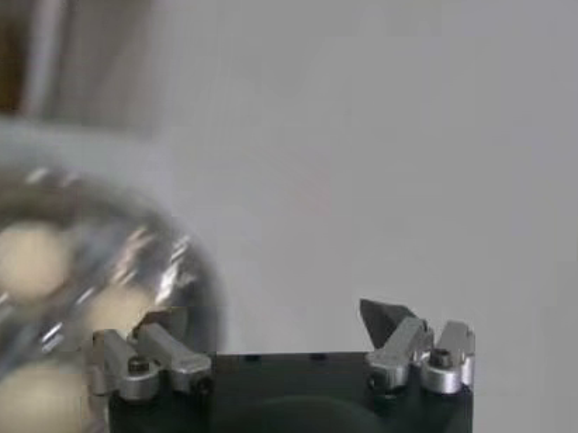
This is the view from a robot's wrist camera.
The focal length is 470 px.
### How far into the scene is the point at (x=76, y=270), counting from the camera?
18.2 in

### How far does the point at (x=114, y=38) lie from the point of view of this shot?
41.7 in

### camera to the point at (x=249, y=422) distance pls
5.3 in

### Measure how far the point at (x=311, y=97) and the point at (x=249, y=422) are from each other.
19.4 in

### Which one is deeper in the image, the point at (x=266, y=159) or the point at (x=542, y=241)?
The point at (x=266, y=159)

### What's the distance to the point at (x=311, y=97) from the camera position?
22.9 in

